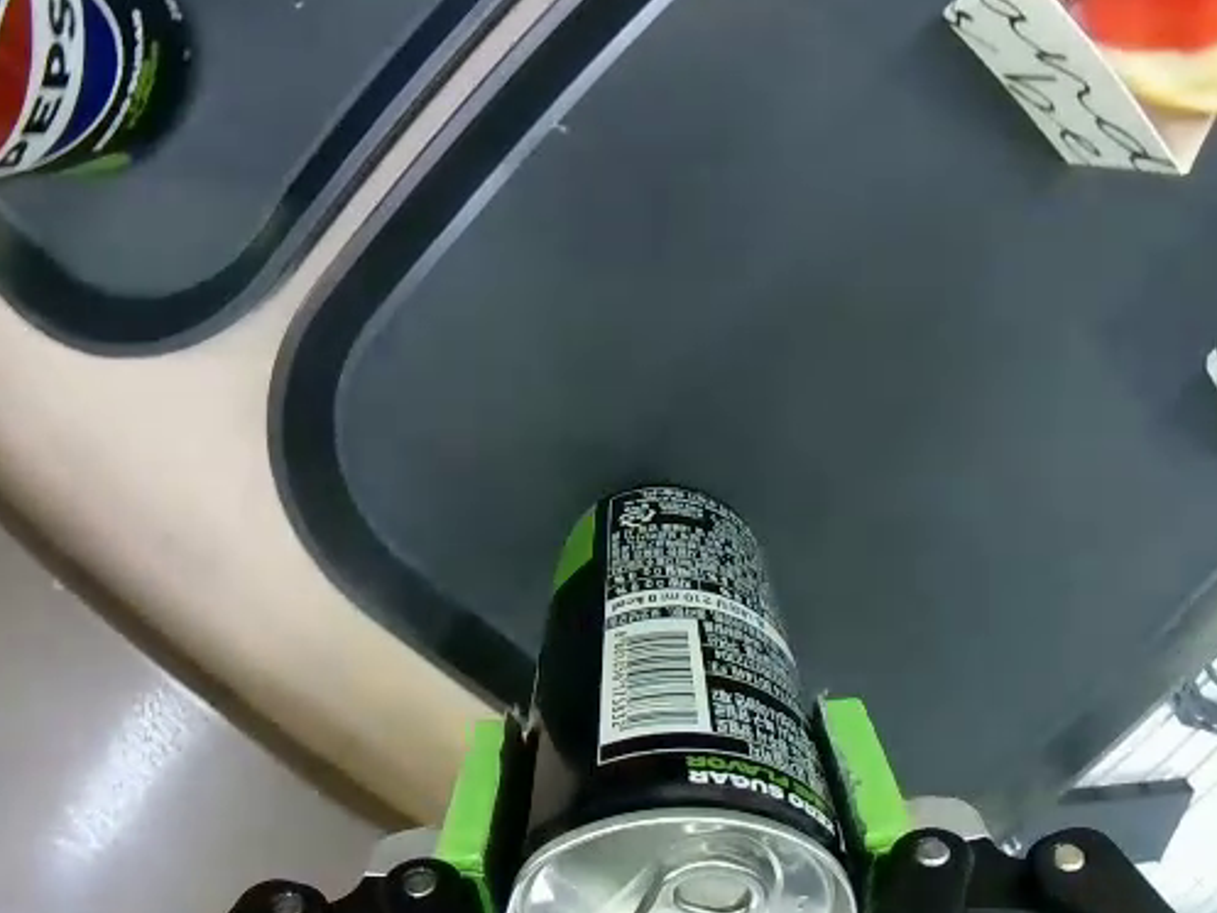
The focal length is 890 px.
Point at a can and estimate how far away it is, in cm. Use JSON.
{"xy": [672, 649], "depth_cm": 13.6}
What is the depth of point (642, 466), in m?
0.23
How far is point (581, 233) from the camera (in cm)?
20.4
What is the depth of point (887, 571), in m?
0.24
